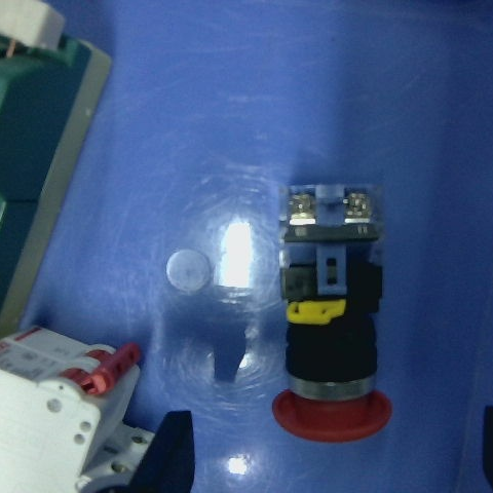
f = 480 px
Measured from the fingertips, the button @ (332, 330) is 3.9 cm away.
